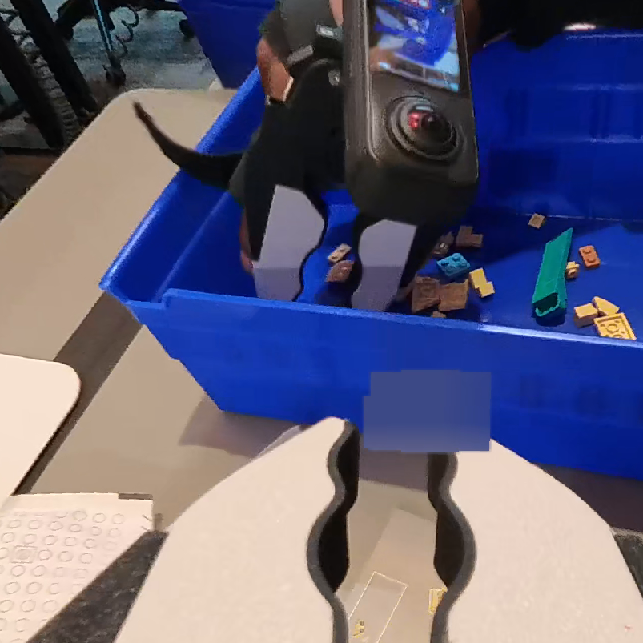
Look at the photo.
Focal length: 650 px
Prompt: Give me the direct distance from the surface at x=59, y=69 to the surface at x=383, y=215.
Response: 2.572 m.

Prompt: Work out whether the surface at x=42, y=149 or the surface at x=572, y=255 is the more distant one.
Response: The surface at x=42, y=149.

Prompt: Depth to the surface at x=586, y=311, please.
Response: 0.347 m.

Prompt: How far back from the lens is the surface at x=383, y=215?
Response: 0.231 m.

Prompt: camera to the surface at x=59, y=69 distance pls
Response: 2.543 m.

